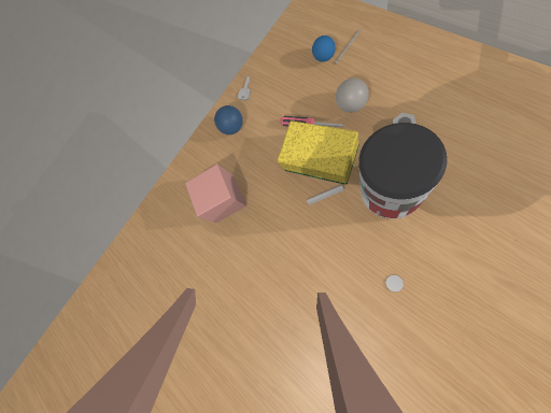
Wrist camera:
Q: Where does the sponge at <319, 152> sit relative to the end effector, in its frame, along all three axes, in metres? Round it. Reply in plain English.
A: 0.06 m to the right, 0.06 m up and 0.22 m forward, relative to the hand.
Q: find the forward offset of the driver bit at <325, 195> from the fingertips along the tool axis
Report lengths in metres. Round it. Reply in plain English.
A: Approximately 0.22 m.
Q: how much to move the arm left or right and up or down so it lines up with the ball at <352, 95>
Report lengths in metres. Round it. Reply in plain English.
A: 0.10 m to the right and 0.12 m up should do it.
